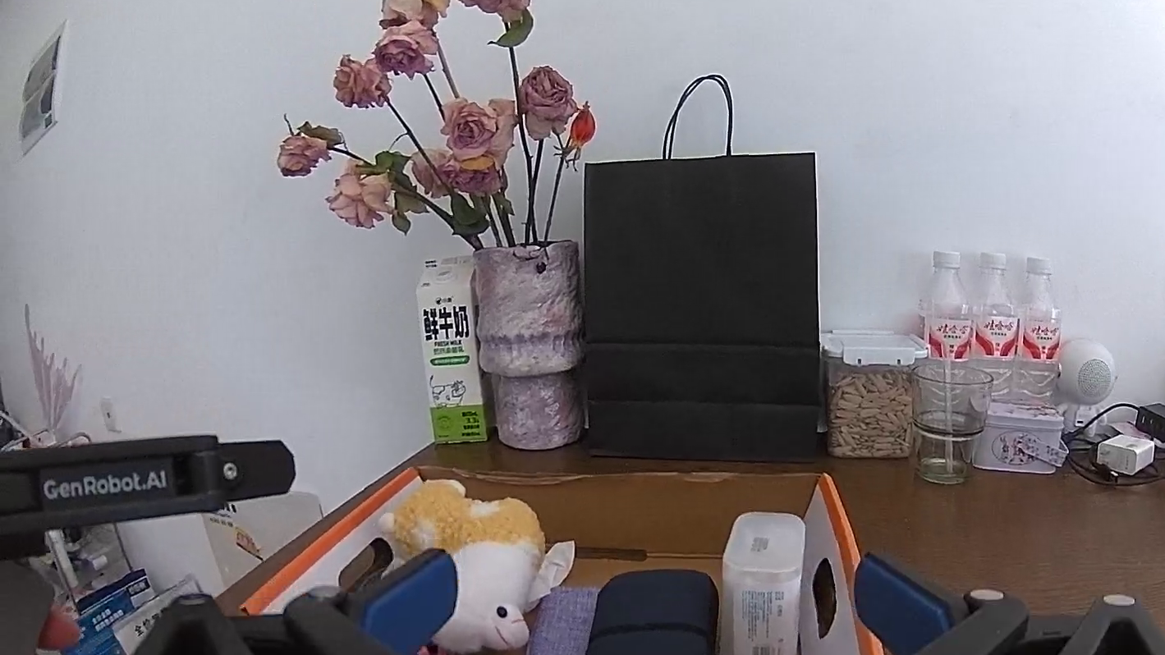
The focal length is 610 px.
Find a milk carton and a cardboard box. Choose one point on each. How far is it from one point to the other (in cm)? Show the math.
Milk carton: pixel (449, 341), depth ≈ 71.4 cm
Cardboard box: pixel (622, 523), depth ≈ 46.1 cm
Gap in the image plane ≈ 28.4 cm
Depth gap = 71.4 − 46.1 = 25.3 cm
Distance = √(gap in the image plane² + depth gap²) = √(28.4² + 25.3²) = 38.0 cm
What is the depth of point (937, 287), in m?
0.637
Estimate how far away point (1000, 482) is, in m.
0.555
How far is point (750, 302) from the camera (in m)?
0.613
